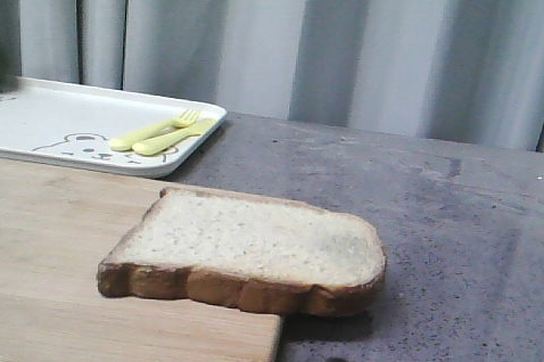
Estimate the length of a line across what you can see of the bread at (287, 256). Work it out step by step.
True size: about 13.6 cm
Edge pixels: (122, 239), (384, 267)
Size in pixels = sqrt((384 - 122)^2 + (267 - 239)^2) = 263 px
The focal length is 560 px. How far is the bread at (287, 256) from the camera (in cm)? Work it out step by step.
Distance from the camera = focal length * true size / size in pixels = 560 * 13.6 / 263 = 29.0 cm
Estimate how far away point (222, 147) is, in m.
0.58
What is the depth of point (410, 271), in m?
0.37
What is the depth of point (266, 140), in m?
0.62
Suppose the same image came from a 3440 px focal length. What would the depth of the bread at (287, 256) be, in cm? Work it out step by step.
Distance from the camera = focal length * true size / size in pixels = 3440 * 13.6 / 263 = 177.9 cm
